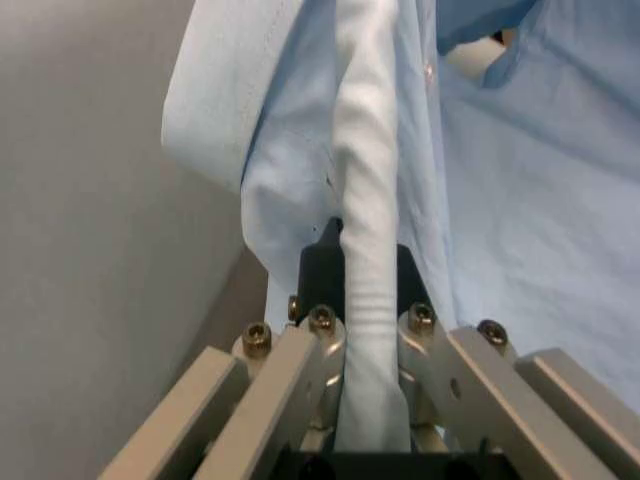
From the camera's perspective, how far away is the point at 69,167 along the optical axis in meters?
0.32

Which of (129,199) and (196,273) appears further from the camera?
(196,273)

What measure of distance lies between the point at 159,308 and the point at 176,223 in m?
0.09

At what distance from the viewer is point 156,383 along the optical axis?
1.493 feet

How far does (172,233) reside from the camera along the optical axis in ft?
1.46

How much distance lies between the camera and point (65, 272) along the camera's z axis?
1.064ft

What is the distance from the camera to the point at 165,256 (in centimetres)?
44.0

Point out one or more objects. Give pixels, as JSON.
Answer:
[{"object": "blue cloth", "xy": [520, 249]}]

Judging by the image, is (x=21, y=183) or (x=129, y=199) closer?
(x=21, y=183)

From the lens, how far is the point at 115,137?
35.8 centimetres

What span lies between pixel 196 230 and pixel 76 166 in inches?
7.11

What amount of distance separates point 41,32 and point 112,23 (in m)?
0.07

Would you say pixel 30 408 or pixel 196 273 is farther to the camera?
pixel 196 273

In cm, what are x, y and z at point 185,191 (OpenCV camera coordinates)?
(-18.7, -5.4, 46.0)

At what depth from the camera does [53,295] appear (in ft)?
1.04

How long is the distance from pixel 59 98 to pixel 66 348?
190 millimetres

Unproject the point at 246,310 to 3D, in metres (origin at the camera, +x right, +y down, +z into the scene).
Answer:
(-0.121, 0.089, 0.559)

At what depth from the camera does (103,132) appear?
1.132ft
